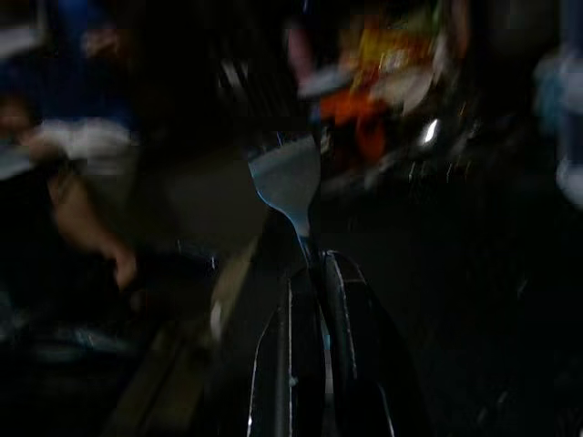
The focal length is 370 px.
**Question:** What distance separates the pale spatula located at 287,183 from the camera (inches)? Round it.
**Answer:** approx. 5 inches

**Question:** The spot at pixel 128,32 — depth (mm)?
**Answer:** approx. 897 millimetres

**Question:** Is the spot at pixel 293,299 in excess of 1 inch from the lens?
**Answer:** yes

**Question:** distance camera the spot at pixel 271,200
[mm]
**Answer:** approx. 120 millimetres

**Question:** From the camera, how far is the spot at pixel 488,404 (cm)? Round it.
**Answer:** approx. 23 centimetres

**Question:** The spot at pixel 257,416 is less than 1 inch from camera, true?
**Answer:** no

